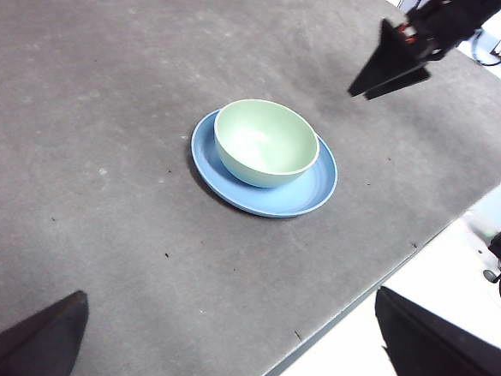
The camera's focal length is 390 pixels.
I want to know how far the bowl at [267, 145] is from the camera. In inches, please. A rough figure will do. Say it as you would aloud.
twenty-two inches
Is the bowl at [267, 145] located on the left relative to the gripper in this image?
no
